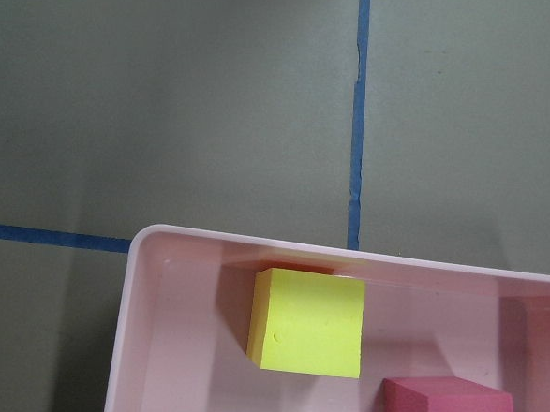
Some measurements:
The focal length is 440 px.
Pixel <204, 219> closer than 40 cm to the lens? Format: JSON
Answer:
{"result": true}
Distance between pixel <221, 252> and pixel <420, 145> please
Report lengths in centimeters. Format: JSON
Answer:
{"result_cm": 20.8}
What's the depth to pixel <100, 316>? Report lengths in centimeters. Format: JSON
Answer:
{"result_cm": 30.4}
What distance is pixel <420, 145> from the camera at? Report lengths in centimeters. Format: JSON
Answer:
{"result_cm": 38.0}
Estimate how far pixel <204, 219> lies from pixel <333, 187> in the physical scene. Report lengths in centimeters. Format: JSON
Answer:
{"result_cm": 10.7}
the depth at pixel <133, 19>? Report lengths in centimeters. Format: JSON
Answer:
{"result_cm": 35.0}
Depth ordering question: pixel <140, 219> in front of pixel <221, 252> relative to the camera? Format: JSON
Answer:
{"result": false}
